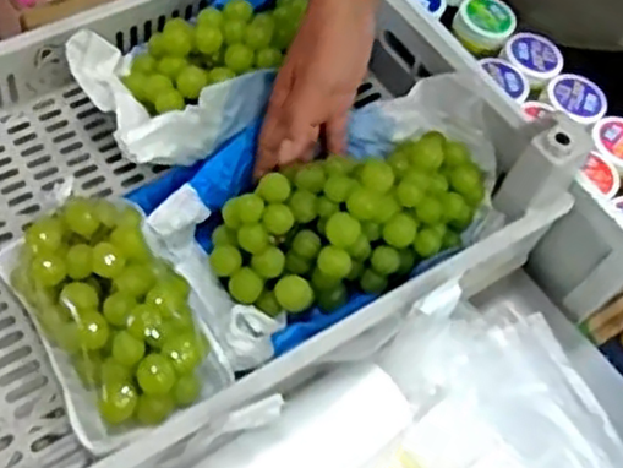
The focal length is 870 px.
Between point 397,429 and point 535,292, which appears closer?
point 397,429

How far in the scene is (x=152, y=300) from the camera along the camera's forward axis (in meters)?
0.609

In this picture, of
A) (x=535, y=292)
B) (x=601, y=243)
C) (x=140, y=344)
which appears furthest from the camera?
(x=535, y=292)

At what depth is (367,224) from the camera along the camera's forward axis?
2.212 ft

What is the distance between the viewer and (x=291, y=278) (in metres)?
0.679

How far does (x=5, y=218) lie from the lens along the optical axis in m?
0.712

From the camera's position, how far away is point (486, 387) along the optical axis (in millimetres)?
719

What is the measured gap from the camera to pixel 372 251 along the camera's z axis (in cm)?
69.1

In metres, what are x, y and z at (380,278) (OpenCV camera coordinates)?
(0.053, 0.034, 0.699)

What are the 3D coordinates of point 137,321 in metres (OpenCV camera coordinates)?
(-0.121, 0.060, 0.596)

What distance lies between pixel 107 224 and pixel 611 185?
42.5 centimetres

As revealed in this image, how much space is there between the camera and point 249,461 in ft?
2.019

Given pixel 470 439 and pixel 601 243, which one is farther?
pixel 601 243

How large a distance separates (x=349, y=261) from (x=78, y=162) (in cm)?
26.2

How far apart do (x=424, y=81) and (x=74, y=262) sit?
0.343m

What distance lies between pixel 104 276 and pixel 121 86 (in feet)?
0.588

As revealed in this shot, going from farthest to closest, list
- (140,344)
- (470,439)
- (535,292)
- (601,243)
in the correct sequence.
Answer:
(535,292) → (601,243) → (470,439) → (140,344)

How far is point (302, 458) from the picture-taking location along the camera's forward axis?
2.060ft

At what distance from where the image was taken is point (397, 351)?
2.310ft

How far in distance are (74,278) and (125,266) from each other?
1.55 inches

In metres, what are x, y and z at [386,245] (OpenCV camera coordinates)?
(0.057, 0.008, 0.690)

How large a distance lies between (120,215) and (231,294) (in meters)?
0.107

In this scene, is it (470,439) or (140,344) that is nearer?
(140,344)
